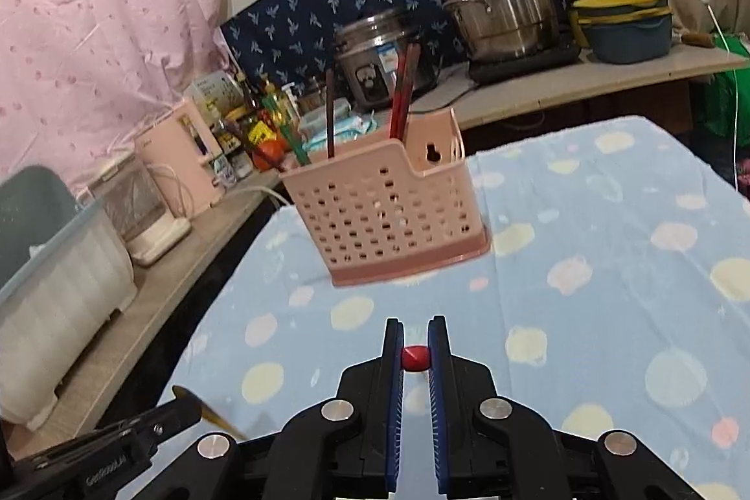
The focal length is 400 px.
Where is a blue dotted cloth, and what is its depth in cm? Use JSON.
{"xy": [632, 295], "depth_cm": 29.1}
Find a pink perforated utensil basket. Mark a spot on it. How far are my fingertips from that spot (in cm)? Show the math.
Where the fingertips would meet: at (420, 343), depth ≈ 12.9 cm
Pink perforated utensil basket: at (390, 208), depth ≈ 39.8 cm
Ahead = object depth - fingertip depth = 39.8 - 12.9 = 26.9 cm
Right of the fingertips ≈ -2.7 cm
Down from the fingertips ≈ -6.1 cm
Total distance = √(ahead² + right² + down²) = √(26.9² + (-2.7)² + (-6.1)²) = 27.7 cm
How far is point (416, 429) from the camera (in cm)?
26.9
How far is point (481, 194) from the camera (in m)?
0.523
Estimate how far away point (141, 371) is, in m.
0.454
